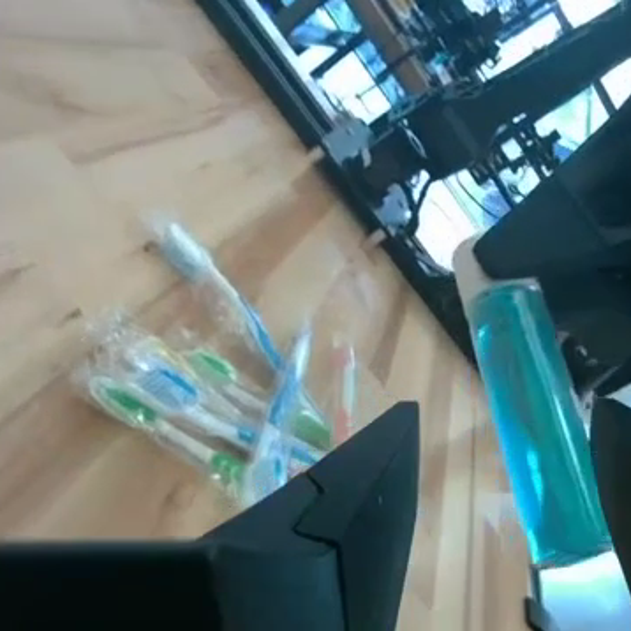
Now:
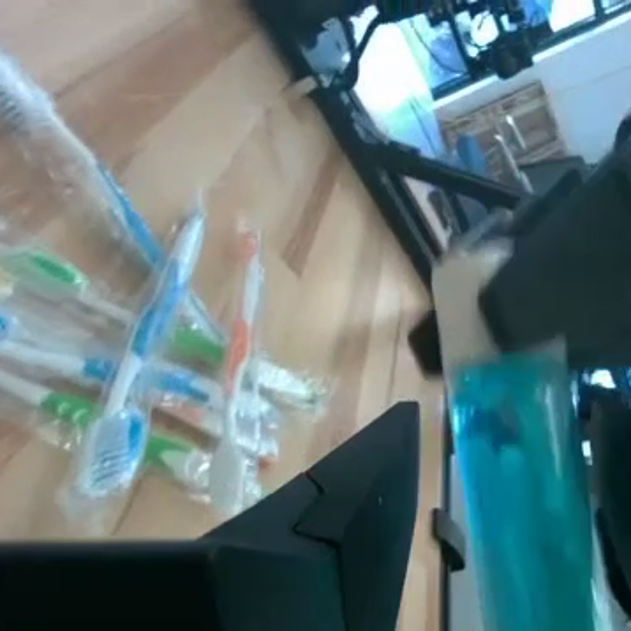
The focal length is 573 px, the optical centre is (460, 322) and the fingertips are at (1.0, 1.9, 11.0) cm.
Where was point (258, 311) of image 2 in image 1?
[354, 404]
